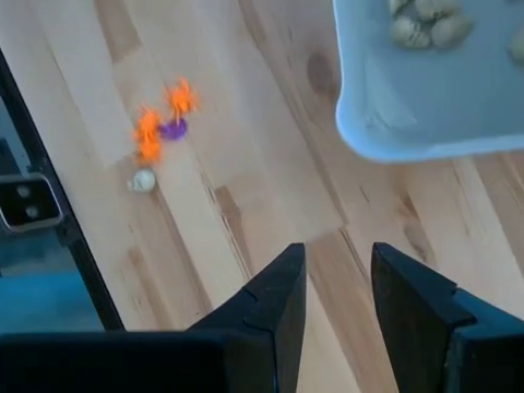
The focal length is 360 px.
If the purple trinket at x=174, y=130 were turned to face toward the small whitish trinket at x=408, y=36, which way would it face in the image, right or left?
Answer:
right
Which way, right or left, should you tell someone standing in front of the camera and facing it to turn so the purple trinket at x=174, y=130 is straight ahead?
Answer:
right
